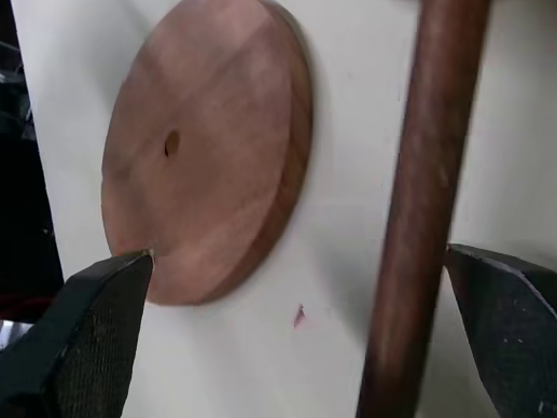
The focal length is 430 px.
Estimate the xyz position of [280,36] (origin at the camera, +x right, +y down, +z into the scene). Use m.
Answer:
(0.001, -0.064, 0.159)

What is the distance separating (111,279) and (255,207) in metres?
0.08

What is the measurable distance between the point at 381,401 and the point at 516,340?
26mm

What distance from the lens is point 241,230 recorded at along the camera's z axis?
158mm

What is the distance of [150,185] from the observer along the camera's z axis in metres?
0.21

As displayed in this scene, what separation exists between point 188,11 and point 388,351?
0.620 feet

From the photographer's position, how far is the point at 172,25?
21.5 cm

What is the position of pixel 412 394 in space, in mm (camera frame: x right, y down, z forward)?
(25, 35, 80)

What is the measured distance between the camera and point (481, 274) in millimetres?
85

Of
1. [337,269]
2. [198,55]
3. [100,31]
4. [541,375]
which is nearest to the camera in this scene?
[541,375]

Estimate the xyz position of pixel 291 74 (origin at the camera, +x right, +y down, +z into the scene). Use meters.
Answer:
(0.004, -0.048, 0.152)

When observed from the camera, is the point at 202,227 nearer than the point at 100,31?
Yes

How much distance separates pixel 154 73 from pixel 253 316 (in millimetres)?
137

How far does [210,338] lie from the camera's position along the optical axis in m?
0.18

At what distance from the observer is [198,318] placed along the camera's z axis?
0.19 m

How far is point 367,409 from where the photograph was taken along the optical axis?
0.262 ft

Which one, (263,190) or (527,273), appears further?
(263,190)

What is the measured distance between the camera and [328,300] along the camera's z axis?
14.3cm

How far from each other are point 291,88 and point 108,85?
179 mm

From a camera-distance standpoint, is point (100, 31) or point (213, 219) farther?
point (100, 31)

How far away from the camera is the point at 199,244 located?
6.90 inches

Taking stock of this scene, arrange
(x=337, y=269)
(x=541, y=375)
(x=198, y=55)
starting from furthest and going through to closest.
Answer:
1. (x=198, y=55)
2. (x=337, y=269)
3. (x=541, y=375)

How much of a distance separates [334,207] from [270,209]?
22 millimetres
